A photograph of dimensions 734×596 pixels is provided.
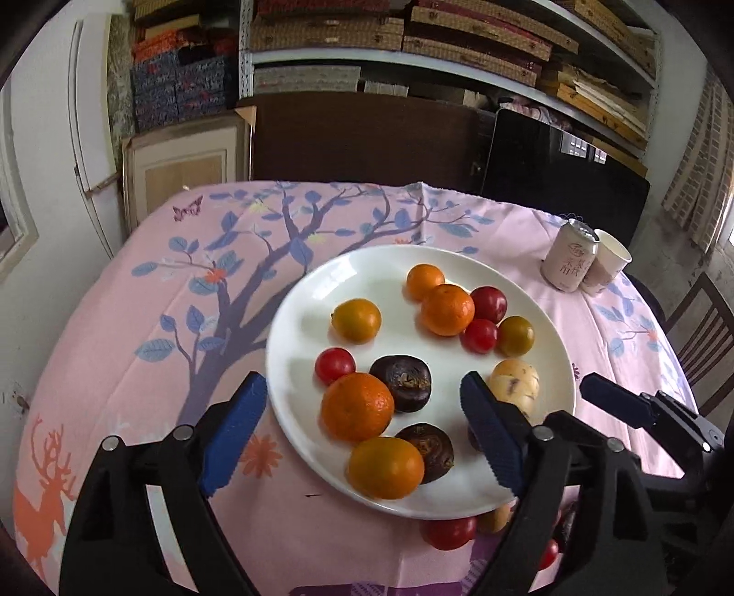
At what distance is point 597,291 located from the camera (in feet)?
1.023

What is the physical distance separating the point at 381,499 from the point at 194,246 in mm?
355

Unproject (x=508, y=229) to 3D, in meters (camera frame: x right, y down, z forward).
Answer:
(0.245, -0.121, 0.417)

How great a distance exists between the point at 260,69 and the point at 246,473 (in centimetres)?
116.9

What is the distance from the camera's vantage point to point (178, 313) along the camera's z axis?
0.243m

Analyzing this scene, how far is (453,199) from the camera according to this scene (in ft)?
1.536

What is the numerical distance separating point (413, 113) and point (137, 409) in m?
1.055

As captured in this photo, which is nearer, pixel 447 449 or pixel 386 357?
pixel 447 449

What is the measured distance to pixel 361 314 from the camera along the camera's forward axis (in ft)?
0.705

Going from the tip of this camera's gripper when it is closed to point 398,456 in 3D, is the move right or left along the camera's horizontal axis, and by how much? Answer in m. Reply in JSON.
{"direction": "right", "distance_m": 0.019}

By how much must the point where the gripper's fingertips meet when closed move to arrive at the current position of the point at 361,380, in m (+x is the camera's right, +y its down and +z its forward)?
(-0.001, 0.012, 0.035)

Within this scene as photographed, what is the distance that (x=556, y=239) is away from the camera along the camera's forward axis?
31.3 centimetres

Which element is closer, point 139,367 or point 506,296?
point 139,367

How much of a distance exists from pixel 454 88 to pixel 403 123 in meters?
0.278

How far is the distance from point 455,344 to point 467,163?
93.3 cm

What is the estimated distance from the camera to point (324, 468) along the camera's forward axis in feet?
0.450

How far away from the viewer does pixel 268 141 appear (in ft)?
2.841

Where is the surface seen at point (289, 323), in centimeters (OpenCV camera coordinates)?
(-5.8, 1.7, 21.6)

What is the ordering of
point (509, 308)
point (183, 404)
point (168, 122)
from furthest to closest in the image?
point (168, 122) > point (509, 308) > point (183, 404)

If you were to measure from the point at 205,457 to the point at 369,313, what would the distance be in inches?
6.57

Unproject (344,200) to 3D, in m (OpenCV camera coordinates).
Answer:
(-0.028, -0.155, 0.411)

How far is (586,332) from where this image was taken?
0.888 ft

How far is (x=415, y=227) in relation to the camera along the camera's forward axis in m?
0.380

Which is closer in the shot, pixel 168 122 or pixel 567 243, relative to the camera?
pixel 567 243

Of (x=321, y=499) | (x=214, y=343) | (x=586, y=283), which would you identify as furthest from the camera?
(x=586, y=283)

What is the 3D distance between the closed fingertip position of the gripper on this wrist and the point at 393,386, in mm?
62

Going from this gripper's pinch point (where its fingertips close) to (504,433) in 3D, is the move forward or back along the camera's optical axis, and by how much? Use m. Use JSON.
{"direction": "back", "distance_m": 0.057}
